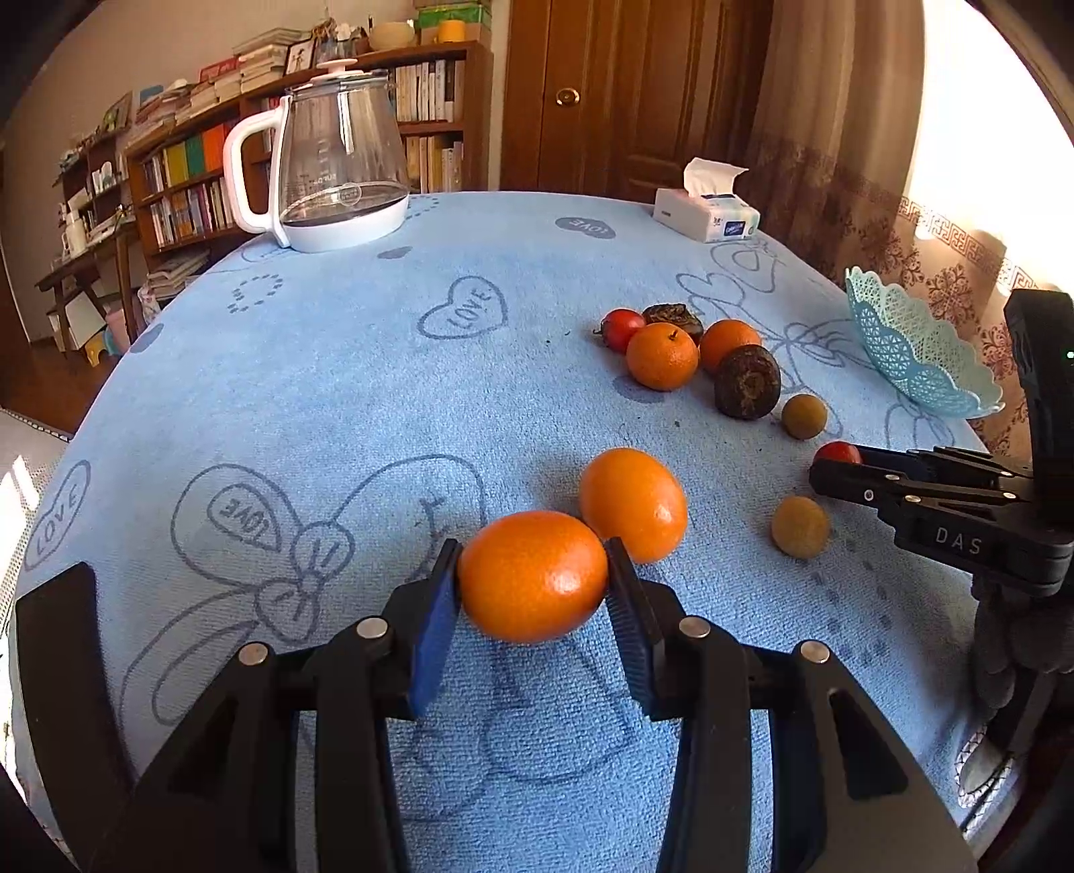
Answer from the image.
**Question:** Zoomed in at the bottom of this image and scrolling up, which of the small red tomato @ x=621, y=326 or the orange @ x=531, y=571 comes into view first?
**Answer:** the orange

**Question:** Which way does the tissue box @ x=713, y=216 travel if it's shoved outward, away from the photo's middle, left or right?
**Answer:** right

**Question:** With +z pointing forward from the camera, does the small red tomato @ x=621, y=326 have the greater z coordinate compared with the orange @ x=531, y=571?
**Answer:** yes

